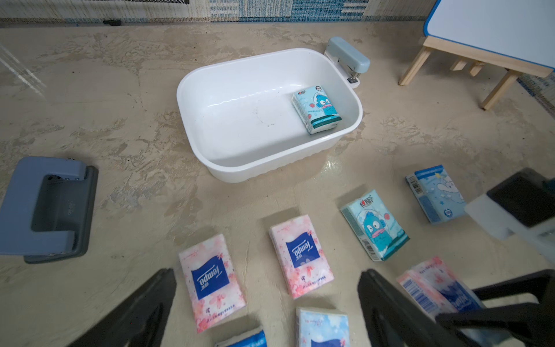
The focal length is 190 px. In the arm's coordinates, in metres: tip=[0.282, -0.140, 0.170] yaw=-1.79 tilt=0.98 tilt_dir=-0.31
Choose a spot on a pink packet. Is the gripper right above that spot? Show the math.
Pink packet: at (211, 278)
Going straight down, the gripper lands at: (251, 281)
Offset right in the image ≈ -0.043 m
Offset up in the image ≈ 0.002 m
Image right, in the arm's axes = (cos(yaw), sin(yaw)) = (cos(-1.79), sin(-1.79)) = (-0.217, -0.976)
Image up, in the arm's axes = (-sin(yaw), cos(yaw)) = (0.976, -0.217)
Move = offset right · image right + offset up · image up = -0.043 · (-0.217, -0.976) + 0.002 · (0.976, -0.217) = (0.011, 0.042) m
New position = tip + move = (0.282, -0.140) + (0.011, 0.042) = (0.293, -0.098) m
Length of the move = √(0.011² + 0.042²) = 0.043 m
Lined up (within 0.02 m)? 0.043 ≥ 0.02, so no
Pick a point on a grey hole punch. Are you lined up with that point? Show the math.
Grey hole punch: at (49, 199)
Going straight down, the gripper lands at: (251, 281)
Offset right in the image ≈ -0.242 m
Offset up in the image ≈ 0.078 m
Image right, in the arm's axes = (cos(yaw), sin(yaw)) = (cos(-1.79), sin(-1.79)) = (-0.217, -0.976)
Image up, in the arm's axes = (-sin(yaw), cos(yaw)) = (0.976, -0.217)
Move = offset right · image right + offset up · image up = -0.242 · (-0.217, -0.976) + 0.078 · (0.976, -0.217) = (0.129, 0.219) m
New position = tip + move = (0.282, -0.140) + (0.129, 0.219) = (0.411, 0.079) m
Length of the move = √(0.129² + 0.219²) = 0.254 m
Lined up (within 0.02 m)? 0.254 ≥ 0.02, so no
